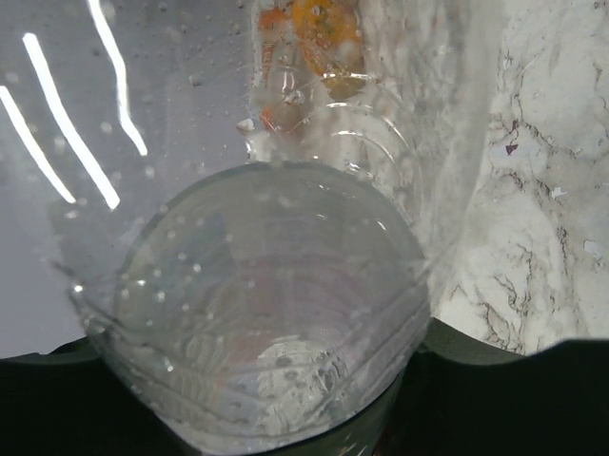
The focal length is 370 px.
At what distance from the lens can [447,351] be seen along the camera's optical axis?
71 millimetres

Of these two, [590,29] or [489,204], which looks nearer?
[590,29]

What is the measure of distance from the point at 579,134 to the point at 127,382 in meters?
0.277

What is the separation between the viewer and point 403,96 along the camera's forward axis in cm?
35.9

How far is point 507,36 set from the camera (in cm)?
26.7

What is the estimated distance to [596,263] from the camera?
0.749ft

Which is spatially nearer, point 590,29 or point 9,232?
point 590,29

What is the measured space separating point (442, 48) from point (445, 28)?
0.016 metres

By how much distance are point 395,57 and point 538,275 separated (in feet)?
0.786

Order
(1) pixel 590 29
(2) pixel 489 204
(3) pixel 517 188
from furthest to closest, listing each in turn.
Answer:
(2) pixel 489 204 → (3) pixel 517 188 → (1) pixel 590 29

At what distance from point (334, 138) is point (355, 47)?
15.9 cm

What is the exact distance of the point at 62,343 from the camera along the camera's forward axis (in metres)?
0.590

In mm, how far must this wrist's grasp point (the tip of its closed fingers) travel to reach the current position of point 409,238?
133

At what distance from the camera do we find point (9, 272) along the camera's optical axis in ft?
1.808

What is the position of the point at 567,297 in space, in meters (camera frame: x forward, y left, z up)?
(0.243, -0.171, -0.043)

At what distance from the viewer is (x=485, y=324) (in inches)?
11.66

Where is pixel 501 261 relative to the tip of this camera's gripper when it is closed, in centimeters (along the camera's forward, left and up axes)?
(13.3, -15.4, -0.3)

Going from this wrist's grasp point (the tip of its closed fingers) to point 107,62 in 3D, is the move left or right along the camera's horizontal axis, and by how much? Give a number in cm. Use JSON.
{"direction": "left", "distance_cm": 30.9}

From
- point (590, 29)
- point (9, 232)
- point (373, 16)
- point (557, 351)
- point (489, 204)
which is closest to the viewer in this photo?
point (557, 351)

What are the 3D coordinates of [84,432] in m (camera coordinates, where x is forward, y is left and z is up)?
(0.057, 0.034, -0.031)

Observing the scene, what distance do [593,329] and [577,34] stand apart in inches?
7.26

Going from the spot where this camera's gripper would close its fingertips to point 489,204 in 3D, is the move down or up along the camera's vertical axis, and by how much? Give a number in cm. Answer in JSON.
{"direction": "up", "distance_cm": 4.1}

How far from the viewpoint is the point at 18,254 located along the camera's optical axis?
0.554 metres

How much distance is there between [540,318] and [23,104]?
680mm

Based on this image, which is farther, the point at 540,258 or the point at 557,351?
the point at 540,258

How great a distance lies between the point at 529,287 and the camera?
0.868 feet

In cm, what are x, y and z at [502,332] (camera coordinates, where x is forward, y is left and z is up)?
(28.4, -15.0, -7.7)
